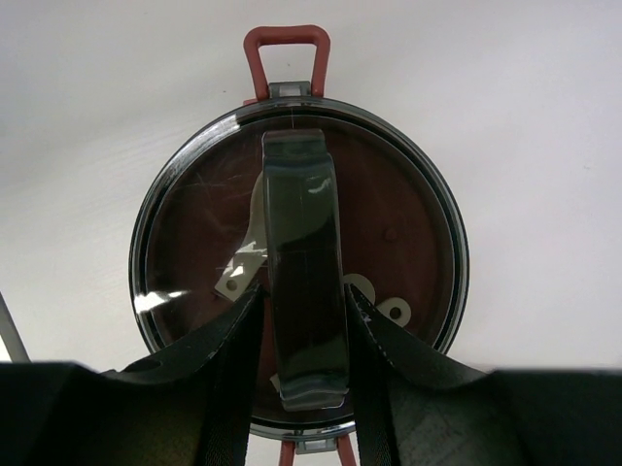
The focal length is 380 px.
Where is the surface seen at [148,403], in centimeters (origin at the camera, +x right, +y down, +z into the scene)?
(-2.0, 2.0, 4.6)

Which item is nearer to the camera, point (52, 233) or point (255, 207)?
point (255, 207)

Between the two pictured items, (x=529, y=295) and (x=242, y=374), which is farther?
(x=529, y=295)

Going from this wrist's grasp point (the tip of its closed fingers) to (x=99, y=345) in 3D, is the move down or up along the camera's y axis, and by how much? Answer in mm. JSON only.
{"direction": "down", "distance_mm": 74}

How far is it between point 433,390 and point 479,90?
36.3 cm

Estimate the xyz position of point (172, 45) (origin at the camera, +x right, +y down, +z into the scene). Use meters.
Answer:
(-0.119, -0.164, 0.324)

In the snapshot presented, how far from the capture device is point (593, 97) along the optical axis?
0.351 meters

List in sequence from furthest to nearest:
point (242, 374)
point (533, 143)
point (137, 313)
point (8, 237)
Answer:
1. point (533, 143)
2. point (8, 237)
3. point (137, 313)
4. point (242, 374)

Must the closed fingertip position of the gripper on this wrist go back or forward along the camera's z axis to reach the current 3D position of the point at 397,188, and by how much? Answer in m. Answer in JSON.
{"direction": "forward", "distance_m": 0.020}

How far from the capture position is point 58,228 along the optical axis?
321 millimetres

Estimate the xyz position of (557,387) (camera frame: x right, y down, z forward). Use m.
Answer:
(0.021, 0.013, 0.033)

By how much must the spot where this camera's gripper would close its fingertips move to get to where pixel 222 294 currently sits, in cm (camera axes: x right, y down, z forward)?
(-3.6, 0.6, 2.0)

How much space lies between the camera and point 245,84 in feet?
1.079

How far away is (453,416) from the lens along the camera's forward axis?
0.150ft

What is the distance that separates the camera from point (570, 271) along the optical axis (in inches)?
13.94

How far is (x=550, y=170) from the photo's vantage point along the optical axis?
0.350m

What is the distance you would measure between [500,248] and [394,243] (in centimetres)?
22.1

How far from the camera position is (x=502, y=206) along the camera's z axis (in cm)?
34.8

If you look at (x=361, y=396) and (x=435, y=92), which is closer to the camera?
(x=361, y=396)

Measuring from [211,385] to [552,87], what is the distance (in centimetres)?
40.6

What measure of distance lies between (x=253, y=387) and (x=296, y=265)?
0.040 m

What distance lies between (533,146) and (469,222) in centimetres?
9.3

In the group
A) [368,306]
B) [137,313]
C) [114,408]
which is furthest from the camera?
[137,313]

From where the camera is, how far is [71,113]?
0.319 meters

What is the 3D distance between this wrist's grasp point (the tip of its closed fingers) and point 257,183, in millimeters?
49

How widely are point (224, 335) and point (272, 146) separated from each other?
0.073 metres

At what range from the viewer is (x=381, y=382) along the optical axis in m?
0.071
